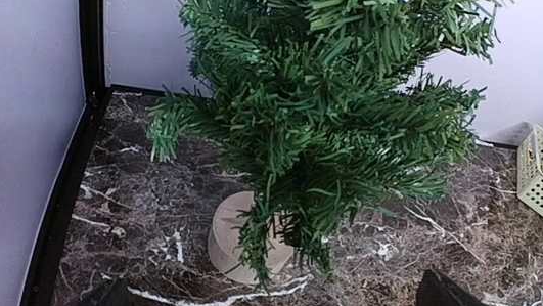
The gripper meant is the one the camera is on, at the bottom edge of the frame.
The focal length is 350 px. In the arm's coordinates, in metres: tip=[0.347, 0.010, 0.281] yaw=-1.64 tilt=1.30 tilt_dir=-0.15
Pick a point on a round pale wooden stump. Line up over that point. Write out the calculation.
Round pale wooden stump: at (225, 249)
Where the gripper would land: below the image
Gap right in the image ≈ 0.012 m
Gap up in the image ≈ 0.131 m
Image right, in the arm's axes = (cos(yaw), sin(yaw)) = (cos(-1.64), sin(-1.64)) = (-0.069, -0.998)
Image up, in the arm's axes = (-sin(yaw), cos(yaw)) = (0.998, -0.069)
Move = gap right × image right + gap up × image up = 0.012 × (-0.069, -0.998) + 0.131 × (0.998, -0.069) = (0.130, -0.021) m
New position = tip + move = (0.347, 0.010) + (0.130, -0.021) = (0.477, -0.011) m
Distance to move = √(0.130² + (-0.021)²) = 0.132 m
Lined up already (within 0.02 m)? 0.132 ≥ 0.02, so no
